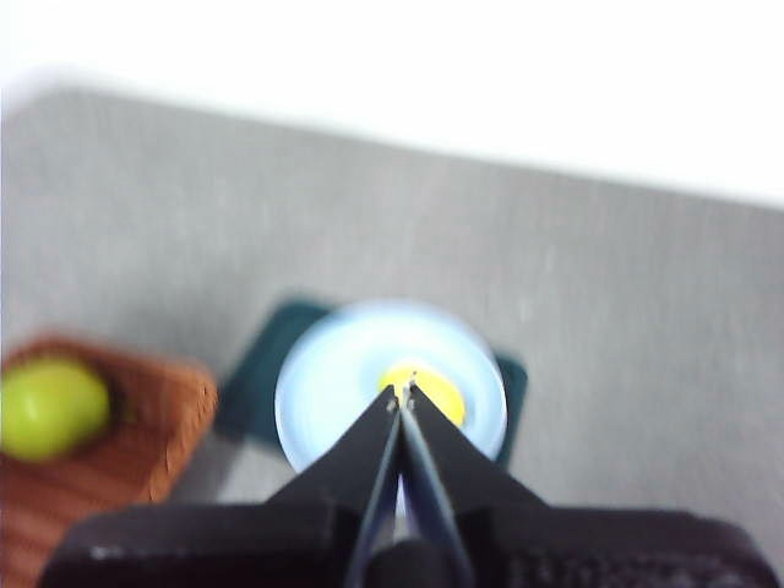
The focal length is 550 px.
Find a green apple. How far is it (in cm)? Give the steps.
Location: (55, 407)
Endpoints: (55, 358), (55, 457)
Apparent size = 457 - 358 = 99 px
Real size ~ 7.8 cm
Depth = focal length * real size / apparent size = 550 * 7.8 / 99 = 43.3 cm
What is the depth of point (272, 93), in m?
0.839
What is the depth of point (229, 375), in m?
0.523
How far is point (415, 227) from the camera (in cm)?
68.5
